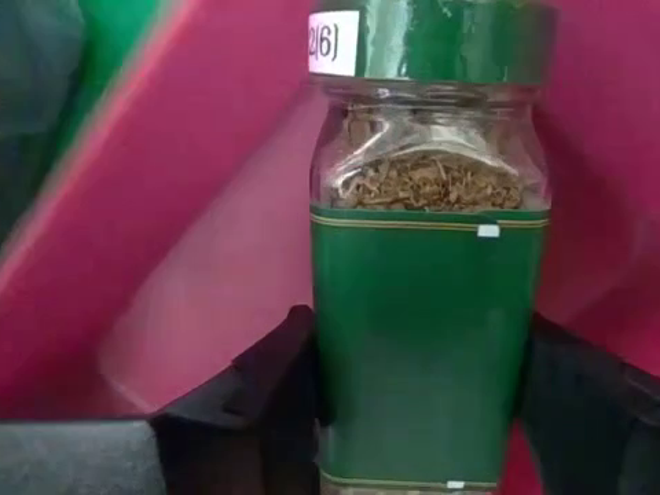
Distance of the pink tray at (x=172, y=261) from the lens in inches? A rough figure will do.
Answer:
~6 in.
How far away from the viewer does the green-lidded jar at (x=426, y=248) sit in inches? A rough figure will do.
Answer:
~3 in.
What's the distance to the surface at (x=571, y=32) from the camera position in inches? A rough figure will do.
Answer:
~3 in.
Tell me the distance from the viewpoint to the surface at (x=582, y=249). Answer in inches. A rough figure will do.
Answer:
~5 in.
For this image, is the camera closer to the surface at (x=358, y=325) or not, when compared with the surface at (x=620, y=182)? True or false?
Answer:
True.
